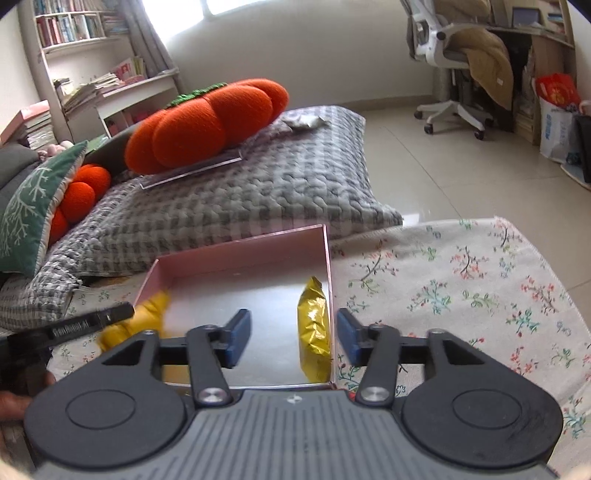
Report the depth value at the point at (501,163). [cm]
103.3
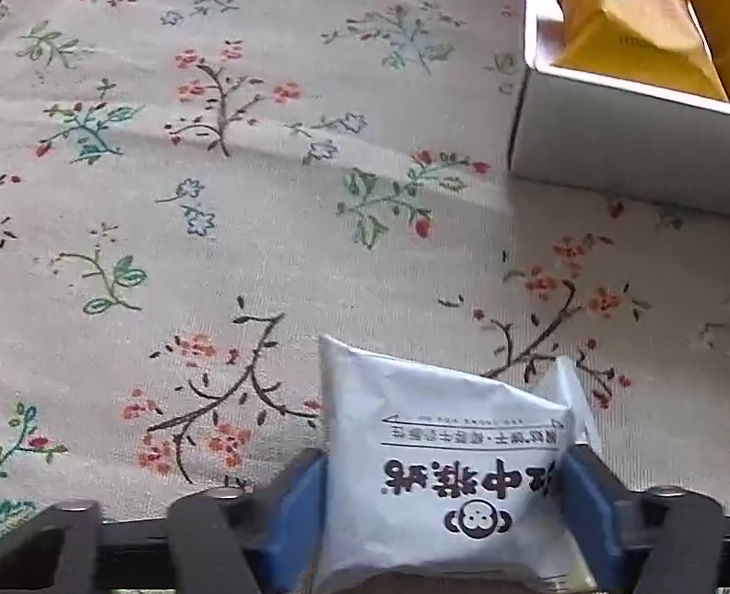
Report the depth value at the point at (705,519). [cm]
8.7
